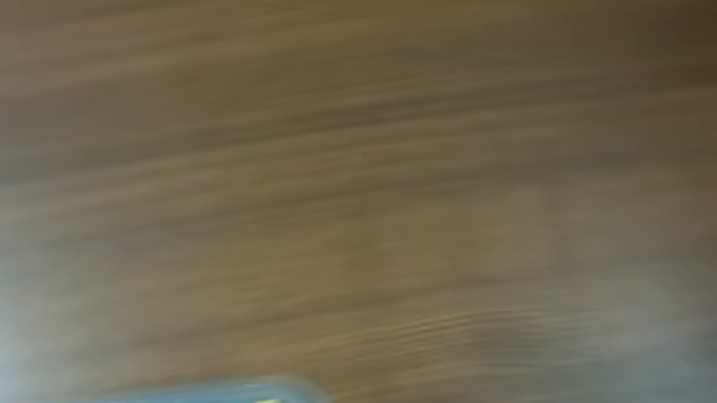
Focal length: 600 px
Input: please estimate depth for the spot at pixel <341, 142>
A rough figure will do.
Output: 343 mm
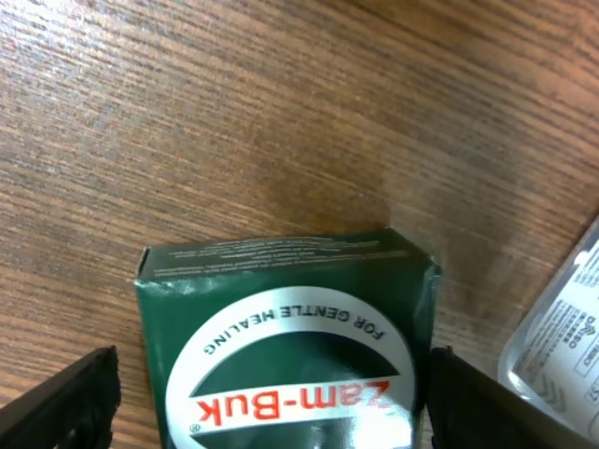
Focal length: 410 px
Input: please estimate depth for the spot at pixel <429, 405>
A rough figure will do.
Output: 95 mm
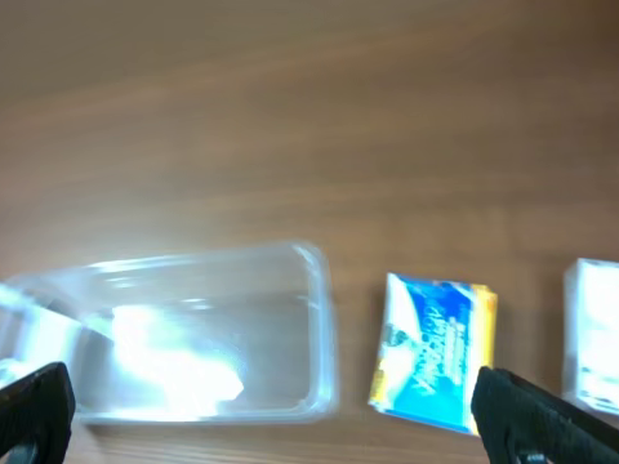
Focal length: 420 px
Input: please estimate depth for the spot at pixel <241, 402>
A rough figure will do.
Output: 388 mm
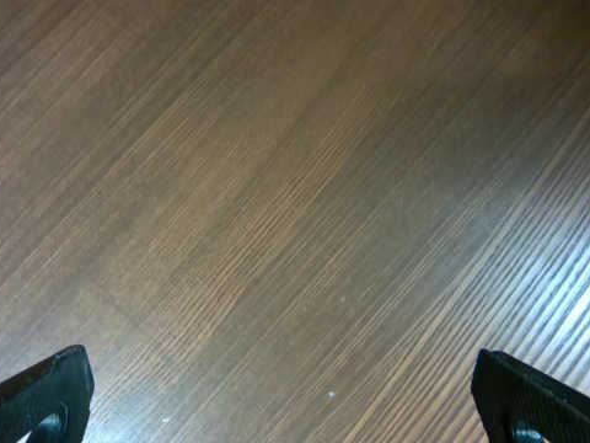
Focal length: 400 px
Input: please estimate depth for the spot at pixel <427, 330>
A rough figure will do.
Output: 292 mm
